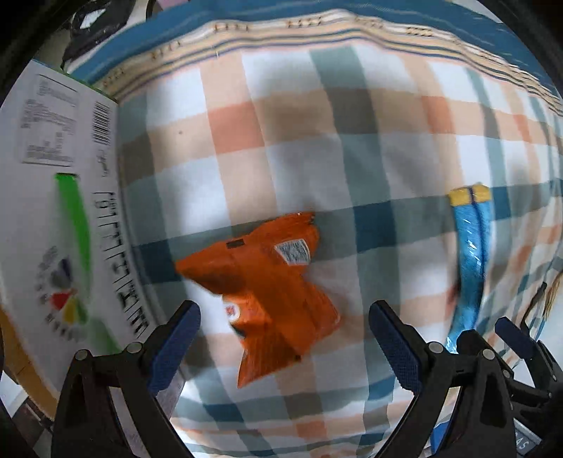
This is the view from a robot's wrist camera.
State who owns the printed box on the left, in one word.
Unknown
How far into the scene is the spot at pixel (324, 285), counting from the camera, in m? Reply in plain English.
I'd estimate 0.127 m.
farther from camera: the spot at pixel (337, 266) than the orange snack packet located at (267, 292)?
Yes.
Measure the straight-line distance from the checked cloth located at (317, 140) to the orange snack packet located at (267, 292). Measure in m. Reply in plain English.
Just about 0.084 m.
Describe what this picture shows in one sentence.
A crumpled, shiny orange wrapper lies on a checked cloth between dark gripper fingers, with a white printed box on the left and a narrow blue packet on the right.
